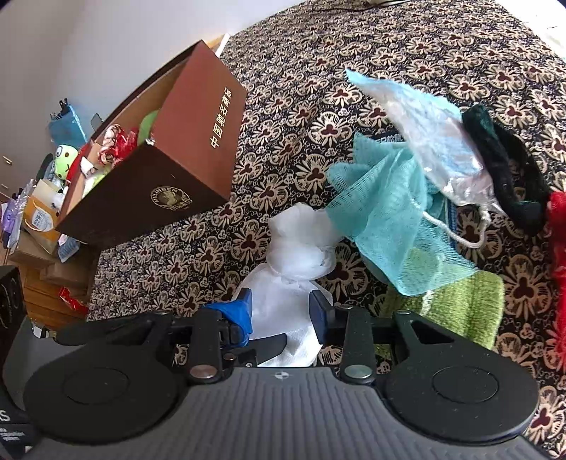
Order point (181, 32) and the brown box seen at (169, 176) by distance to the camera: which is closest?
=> The brown box seen at (169, 176).
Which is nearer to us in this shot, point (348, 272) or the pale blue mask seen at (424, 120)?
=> The pale blue mask seen at (424, 120).
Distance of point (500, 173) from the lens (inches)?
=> 4 inches.
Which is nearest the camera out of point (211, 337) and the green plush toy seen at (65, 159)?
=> Point (211, 337).
